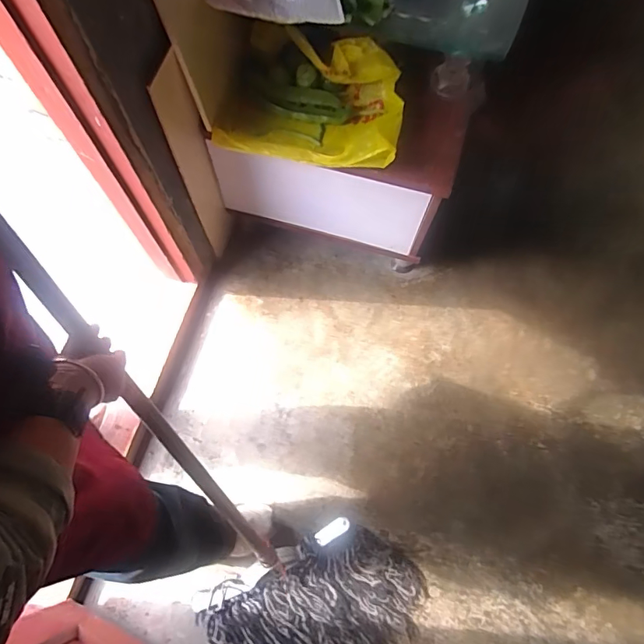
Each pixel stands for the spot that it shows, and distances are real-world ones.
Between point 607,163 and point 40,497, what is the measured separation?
159.8 cm

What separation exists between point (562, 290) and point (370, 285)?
493 millimetres

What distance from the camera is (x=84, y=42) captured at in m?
0.618

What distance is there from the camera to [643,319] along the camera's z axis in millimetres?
1199

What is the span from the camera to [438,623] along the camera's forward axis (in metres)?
0.960

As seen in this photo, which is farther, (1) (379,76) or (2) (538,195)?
(2) (538,195)

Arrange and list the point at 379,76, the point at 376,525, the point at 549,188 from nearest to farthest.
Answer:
the point at 379,76 < the point at 376,525 < the point at 549,188

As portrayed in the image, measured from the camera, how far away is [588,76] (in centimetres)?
145.0

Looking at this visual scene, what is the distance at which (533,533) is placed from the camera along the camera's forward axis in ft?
3.400

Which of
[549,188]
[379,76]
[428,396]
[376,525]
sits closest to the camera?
[379,76]

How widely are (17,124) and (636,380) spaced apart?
143.5cm

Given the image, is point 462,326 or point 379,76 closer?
point 379,76

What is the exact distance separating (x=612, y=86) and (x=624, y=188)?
0.288 meters

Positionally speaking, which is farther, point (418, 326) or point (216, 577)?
point (418, 326)

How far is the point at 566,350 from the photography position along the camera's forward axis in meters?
1.188

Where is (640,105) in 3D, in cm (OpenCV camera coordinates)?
(87.4, -58.8, 136.2)

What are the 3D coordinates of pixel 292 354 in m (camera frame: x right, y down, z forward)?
(-0.078, 0.089, 1.182)

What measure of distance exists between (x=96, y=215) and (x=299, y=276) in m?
0.510

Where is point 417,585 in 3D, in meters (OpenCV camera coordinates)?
(0.207, 0.581, 0.979)

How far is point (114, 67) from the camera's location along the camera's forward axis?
699 mm

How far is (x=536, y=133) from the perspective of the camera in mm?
1500

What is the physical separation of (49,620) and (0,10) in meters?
0.943

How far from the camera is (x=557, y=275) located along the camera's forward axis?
4.053 feet
